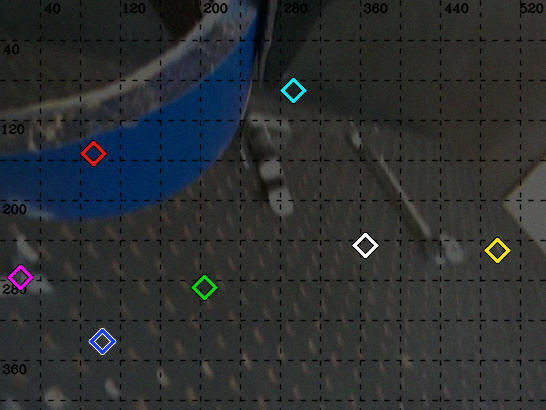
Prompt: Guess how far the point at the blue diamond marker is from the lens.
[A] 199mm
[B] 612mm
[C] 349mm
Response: A

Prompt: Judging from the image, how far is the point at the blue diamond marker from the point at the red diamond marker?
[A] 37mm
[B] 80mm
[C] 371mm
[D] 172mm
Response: D

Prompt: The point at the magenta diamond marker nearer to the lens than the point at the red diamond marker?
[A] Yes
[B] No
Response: B

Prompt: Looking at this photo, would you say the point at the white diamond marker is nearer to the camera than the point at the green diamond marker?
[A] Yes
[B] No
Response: B

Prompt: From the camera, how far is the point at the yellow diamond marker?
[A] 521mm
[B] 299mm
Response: A

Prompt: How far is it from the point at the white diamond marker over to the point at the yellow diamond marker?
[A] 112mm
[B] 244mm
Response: B

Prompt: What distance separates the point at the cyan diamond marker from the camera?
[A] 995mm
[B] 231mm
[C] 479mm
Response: C

